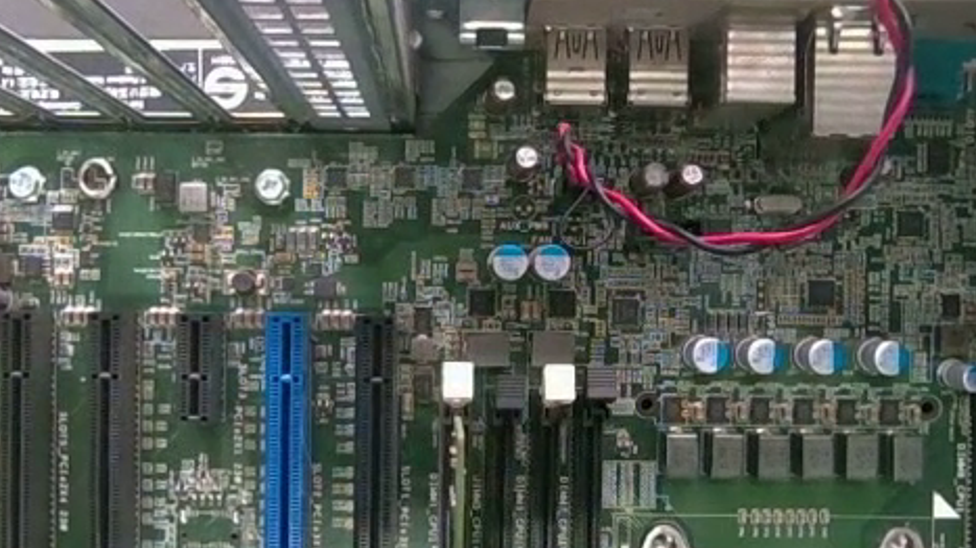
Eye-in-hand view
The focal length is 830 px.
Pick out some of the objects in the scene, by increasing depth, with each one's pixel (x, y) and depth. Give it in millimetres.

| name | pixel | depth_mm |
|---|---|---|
| black expansion slot | [201, 337] | 187 |
| silver cylindrical capacitor | [753, 354] | 187 |
| silver cylindrical capacitor | [705, 354] | 187 |
| silver cylindrical capacitor | [820, 356] | 187 |
| silver cylindrical capacitor | [876, 356] | 187 |

